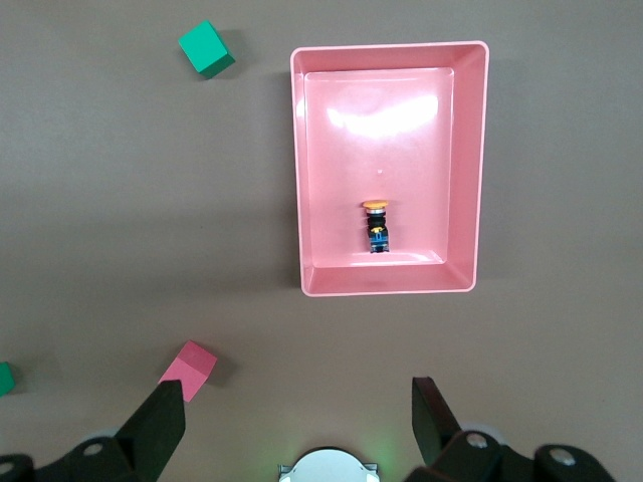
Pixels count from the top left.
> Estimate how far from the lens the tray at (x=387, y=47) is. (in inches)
18.5 inches
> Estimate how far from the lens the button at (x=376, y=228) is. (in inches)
22.9 inches
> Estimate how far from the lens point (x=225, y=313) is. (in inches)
25.8 inches
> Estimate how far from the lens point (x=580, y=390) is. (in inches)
26.9 inches
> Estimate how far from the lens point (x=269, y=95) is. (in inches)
22.4 inches
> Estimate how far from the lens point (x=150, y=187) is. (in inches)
23.8 inches
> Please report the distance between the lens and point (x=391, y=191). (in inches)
23.7 inches
